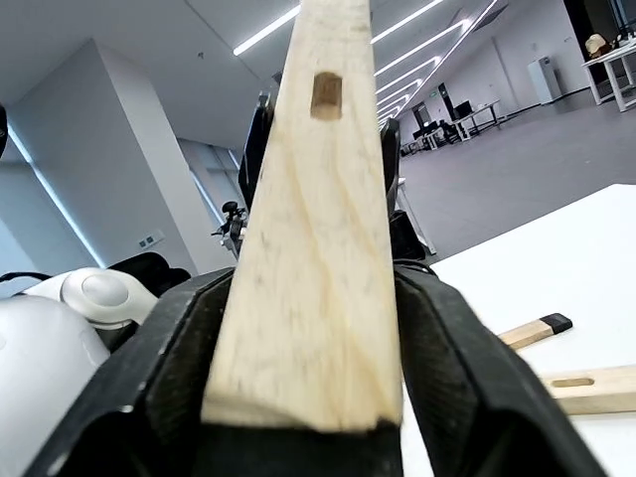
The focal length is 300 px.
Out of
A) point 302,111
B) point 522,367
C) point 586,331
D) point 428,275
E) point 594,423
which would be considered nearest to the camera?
point 522,367

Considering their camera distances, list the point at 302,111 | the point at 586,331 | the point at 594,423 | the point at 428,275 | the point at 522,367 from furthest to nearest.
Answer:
the point at 586,331 > the point at 594,423 > the point at 302,111 > the point at 428,275 > the point at 522,367

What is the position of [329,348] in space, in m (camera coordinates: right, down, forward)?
(0.003, 0.019, 0.064)

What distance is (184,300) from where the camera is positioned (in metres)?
0.07

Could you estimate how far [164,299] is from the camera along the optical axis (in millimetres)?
70

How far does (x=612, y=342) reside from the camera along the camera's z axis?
0.31 m

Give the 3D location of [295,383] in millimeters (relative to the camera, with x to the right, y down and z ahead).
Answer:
(-4, 25, 61)

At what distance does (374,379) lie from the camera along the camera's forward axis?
61mm

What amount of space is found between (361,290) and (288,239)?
23 millimetres

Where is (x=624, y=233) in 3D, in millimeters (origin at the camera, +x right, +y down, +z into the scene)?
(474, -38, 456)

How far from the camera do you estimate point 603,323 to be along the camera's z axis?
337mm

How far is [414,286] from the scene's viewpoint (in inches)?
2.86

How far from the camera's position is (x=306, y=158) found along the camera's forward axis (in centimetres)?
9.2

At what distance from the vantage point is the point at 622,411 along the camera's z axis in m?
0.25

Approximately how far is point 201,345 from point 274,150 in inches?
2.40

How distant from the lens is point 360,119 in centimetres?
9.9

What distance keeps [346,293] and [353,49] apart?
100 mm

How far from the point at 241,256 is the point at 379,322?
0.122 feet

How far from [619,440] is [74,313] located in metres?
0.45

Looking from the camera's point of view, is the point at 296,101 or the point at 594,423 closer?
the point at 296,101

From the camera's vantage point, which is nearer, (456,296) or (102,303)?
(456,296)

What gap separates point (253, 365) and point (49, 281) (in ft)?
0.99

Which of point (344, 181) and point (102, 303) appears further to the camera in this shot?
point (102, 303)
